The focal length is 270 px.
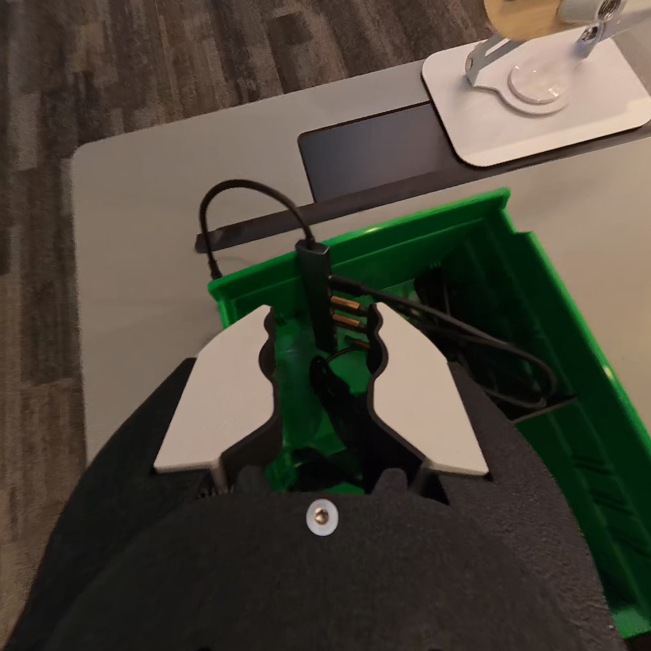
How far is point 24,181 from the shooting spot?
4.028 feet

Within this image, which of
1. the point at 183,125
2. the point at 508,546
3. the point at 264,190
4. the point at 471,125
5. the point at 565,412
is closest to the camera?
the point at 508,546

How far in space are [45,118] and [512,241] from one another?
2053 millimetres

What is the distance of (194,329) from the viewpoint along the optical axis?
27.9 cm

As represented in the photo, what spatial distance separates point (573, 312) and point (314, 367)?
18.3 centimetres

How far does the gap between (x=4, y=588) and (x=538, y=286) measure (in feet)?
5.346

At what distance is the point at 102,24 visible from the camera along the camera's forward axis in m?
1.413

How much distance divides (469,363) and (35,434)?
4.697 ft

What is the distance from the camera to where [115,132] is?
1257 millimetres

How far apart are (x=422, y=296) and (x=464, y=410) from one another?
206 mm

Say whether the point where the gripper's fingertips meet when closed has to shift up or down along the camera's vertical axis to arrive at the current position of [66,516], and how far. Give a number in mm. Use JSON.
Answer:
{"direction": "down", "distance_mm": 45}

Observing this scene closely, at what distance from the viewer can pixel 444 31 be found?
126.5cm

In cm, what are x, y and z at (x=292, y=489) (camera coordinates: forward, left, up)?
(22.0, 2.7, -13.2)

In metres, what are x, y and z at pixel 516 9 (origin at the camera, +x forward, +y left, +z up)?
(0.168, -0.118, 0.195)

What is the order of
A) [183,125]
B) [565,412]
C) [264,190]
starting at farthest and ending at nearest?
[183,125], [565,412], [264,190]

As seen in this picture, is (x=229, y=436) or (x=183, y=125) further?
(x=183, y=125)

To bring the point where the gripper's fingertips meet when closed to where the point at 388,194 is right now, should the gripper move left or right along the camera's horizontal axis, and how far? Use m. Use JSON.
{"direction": "right", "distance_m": 0.070}

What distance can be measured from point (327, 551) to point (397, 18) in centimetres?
198.4

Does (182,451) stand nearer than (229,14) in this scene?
Yes

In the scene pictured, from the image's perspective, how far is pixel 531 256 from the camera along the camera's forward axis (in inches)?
7.02

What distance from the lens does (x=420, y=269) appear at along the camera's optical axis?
0.262 meters

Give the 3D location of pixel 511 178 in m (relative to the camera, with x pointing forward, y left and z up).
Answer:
(0.298, -0.203, 0.161)

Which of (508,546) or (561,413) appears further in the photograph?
(561,413)

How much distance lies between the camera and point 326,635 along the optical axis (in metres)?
0.037

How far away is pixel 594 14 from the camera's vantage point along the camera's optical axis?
0.543ft

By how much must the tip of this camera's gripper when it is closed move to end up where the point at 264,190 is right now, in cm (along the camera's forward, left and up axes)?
(1.6, 3.5, 7.1)

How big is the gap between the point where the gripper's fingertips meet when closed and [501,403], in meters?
0.150
